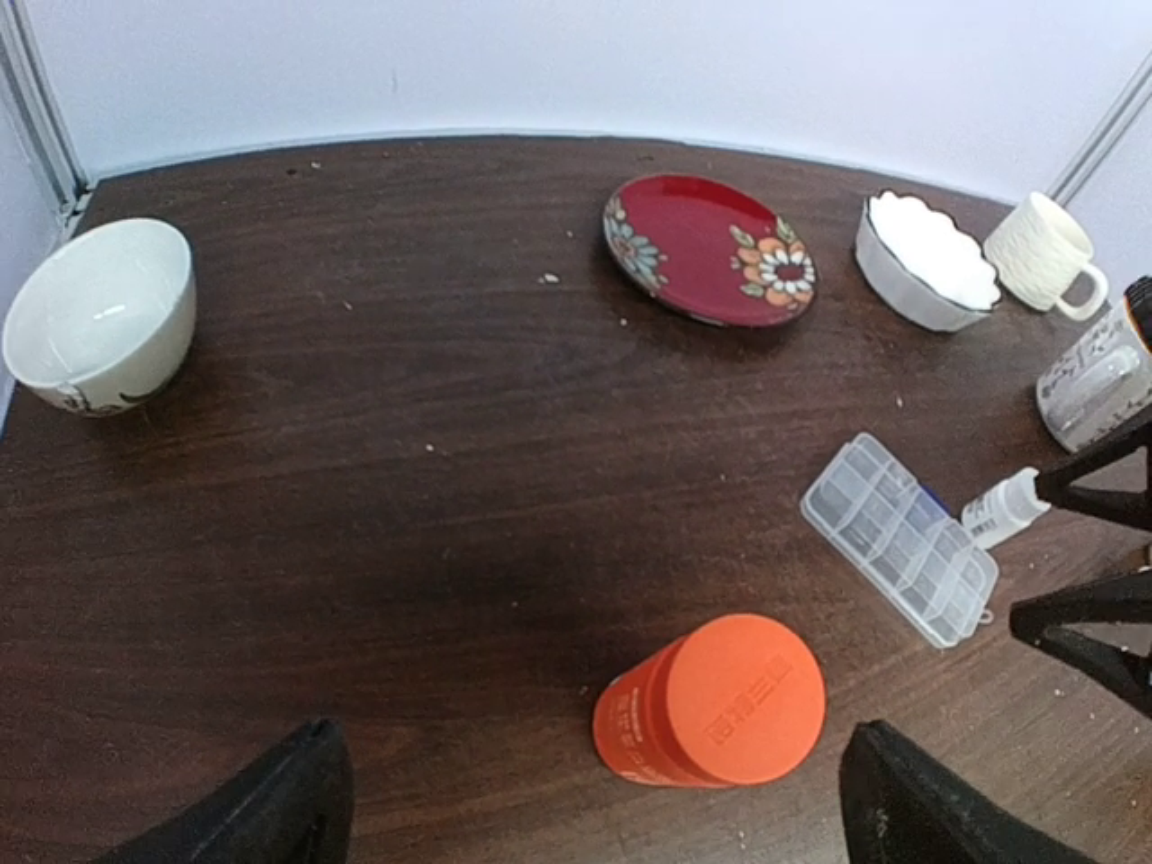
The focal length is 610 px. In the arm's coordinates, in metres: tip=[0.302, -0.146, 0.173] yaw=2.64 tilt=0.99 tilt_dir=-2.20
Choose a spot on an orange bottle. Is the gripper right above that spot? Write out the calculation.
Orange bottle: at (722, 710)
Where the gripper would land: (522, 775)
Gap right in the picture ≈ 0.047 m
Gap up in the picture ≈ 0.017 m
Picture right, in the arm's axes = (cos(yaw), sin(yaw)) = (cos(2.64), sin(2.64)) = (-0.877, 0.481)
Picture up, in the arm's axes = (-sin(yaw), cos(yaw)) = (-0.481, -0.877)
Move = gap right × picture right + gap up × picture up = 0.047 × (-0.877, 0.481) + 0.017 × (-0.481, -0.877) = (-0.049, 0.008) m
Target = tip + move = (0.302, -0.146) + (-0.049, 0.008) = (0.253, -0.138) m
Length of the move = √((-0.049)² + 0.008²) = 0.050 m
Lined up (within 0.02 m)? 0.050 ≥ 0.02, so no
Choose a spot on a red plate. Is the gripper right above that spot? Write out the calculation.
Red plate: at (693, 242)
Where the gripper would land: (522, 775)
Gap right in the picture ≈ 0.098 m
Gap up in the picture ≈ 0.337 m
Picture right, in the arm's axes = (cos(yaw), sin(yaw)) = (cos(2.64), sin(2.64)) = (-0.877, 0.481)
Picture up, in the arm's axes = (-sin(yaw), cos(yaw)) = (-0.481, -0.877)
Move = gap right × picture right + gap up × picture up = 0.098 × (-0.877, 0.481) + 0.337 × (-0.481, -0.877) = (-0.248, -0.248) m
Target = tip + move = (0.302, -0.146) + (-0.248, -0.248) = (0.054, -0.394) m
Length of the move = √((-0.248)² + (-0.248)²) = 0.351 m
Lined up (within 0.02 m)? 0.351 ≥ 0.02, so no
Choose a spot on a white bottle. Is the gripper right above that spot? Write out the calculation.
White bottle: at (1010, 504)
Where the gripper would land: (522, 775)
Gap right in the picture ≈ 0.280 m
Gap up in the picture ≈ 0.131 m
Picture right, in the arm's axes = (cos(yaw), sin(yaw)) = (cos(2.64), sin(2.64)) = (-0.877, 0.481)
Picture up, in the arm's axes = (-sin(yaw), cos(yaw)) = (-0.481, -0.877)
Move = gap right × picture right + gap up × picture up = 0.280 × (-0.877, 0.481) + 0.131 × (-0.481, -0.877) = (-0.309, 0.020) m
Target = tip + move = (0.302, -0.146) + (-0.309, 0.020) = (-0.007, -0.126) m
Length of the move = √((-0.309)² + 0.020²) = 0.310 m
Lined up (within 0.02 m)? 0.310 ≥ 0.02, so no
